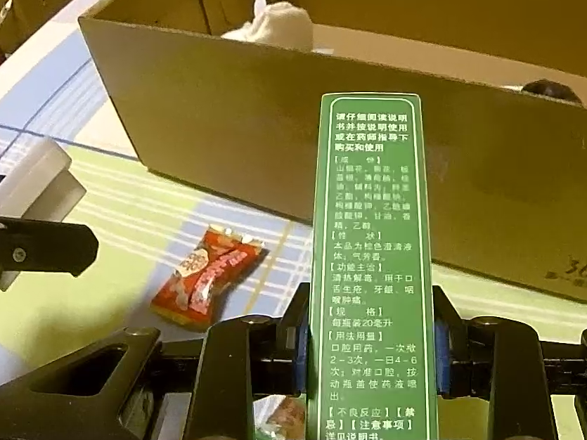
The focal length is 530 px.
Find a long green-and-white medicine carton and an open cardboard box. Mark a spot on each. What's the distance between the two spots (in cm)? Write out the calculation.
Long green-and-white medicine carton: at (370, 268), depth ≈ 11.8 cm
Open cardboard box: at (535, 201), depth ≈ 22.8 cm
Offset in the image plane ≈ 7.5 cm
Depth offset = 22.8 - 11.8 = 11.0 cm
Straight-line distance = √(offset in the image plane² + depth offset²) = √(7.5² + 11.0²) = 13.3 cm
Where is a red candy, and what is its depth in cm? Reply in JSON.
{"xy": [204, 275], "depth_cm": 27.9}
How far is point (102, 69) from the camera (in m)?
0.295
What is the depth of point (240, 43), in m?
0.230
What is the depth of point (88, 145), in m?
0.389
